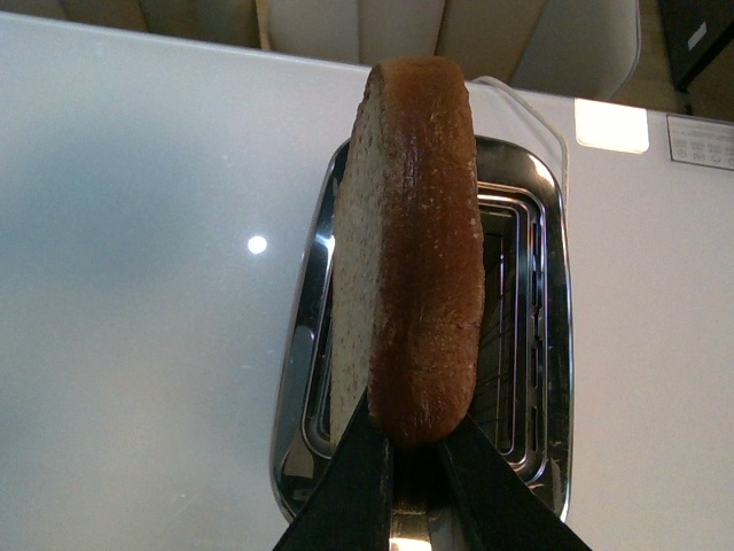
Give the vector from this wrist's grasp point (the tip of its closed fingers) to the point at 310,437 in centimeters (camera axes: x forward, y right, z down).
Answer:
(12.4, -3.6, 5.5)

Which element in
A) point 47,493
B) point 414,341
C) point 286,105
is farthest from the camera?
point 286,105

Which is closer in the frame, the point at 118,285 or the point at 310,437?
the point at 310,437

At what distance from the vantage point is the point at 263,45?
2.091 feet

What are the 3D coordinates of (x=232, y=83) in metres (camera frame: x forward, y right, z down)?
(0.563, -0.168, -0.245)

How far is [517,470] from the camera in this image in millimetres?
226

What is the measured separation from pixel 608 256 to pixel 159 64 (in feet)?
1.91

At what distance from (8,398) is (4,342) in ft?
0.18

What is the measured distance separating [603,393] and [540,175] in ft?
0.84

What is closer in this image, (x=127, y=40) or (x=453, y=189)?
(x=453, y=189)

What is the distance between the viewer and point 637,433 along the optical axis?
0.42m

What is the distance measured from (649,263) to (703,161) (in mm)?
170

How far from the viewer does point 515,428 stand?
235mm

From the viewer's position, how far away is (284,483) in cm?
21.8

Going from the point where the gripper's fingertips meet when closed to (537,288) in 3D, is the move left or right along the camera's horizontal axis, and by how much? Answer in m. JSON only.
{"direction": "right", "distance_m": 0.090}

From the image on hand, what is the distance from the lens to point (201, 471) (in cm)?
39.1

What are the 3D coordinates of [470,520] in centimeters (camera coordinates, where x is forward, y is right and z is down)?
(6.1, 1.4, 3.2)

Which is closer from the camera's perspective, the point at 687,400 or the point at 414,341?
the point at 414,341

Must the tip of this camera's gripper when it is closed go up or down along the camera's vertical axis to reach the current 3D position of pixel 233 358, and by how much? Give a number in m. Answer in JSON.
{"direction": "down", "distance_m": 0.051}

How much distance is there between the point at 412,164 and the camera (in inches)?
3.19

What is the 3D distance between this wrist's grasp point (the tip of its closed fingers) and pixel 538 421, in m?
0.17

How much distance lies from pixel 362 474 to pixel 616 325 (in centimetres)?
47.3

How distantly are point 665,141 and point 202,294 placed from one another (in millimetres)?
574

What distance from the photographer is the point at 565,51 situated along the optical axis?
2.089ft

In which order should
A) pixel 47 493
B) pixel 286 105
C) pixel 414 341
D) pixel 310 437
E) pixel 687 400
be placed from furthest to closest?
pixel 286 105, pixel 687 400, pixel 47 493, pixel 310 437, pixel 414 341

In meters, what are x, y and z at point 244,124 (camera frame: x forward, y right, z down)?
(0.538, -0.145, -0.184)

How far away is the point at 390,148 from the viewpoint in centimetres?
8.5
